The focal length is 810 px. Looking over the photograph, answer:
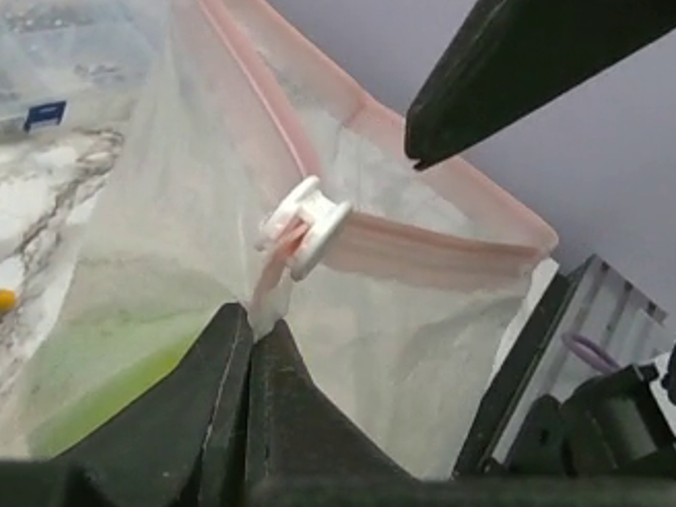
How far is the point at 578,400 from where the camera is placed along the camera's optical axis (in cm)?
50.8

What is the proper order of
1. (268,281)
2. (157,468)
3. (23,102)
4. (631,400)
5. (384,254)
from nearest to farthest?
(157,468), (268,281), (384,254), (631,400), (23,102)

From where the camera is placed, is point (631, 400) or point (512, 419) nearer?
point (631, 400)

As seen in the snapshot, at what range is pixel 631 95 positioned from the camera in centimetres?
72.3

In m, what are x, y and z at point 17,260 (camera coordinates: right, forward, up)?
(-0.205, 0.503, -0.005)

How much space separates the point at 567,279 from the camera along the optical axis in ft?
2.67

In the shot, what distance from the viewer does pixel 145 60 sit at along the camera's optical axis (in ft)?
2.00

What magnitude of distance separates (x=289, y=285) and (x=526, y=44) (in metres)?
0.06

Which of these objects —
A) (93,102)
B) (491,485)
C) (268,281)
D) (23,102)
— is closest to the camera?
(491,485)

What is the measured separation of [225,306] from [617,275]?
2.416ft

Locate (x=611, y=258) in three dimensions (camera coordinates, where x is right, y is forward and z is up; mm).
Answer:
(266, 808, -5)

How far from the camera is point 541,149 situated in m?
0.78

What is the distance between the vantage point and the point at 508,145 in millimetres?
798

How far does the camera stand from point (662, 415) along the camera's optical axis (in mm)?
478

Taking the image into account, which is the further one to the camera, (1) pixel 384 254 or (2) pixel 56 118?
(2) pixel 56 118

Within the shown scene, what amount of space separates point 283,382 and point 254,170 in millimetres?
60

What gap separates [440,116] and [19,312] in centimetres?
40.1

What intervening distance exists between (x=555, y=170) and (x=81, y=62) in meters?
0.45

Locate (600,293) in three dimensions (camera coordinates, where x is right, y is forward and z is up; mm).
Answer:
(250, 789, -38)

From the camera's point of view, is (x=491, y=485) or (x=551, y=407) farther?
(x=551, y=407)

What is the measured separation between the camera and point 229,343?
12.2 cm

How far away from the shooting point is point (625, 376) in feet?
1.63
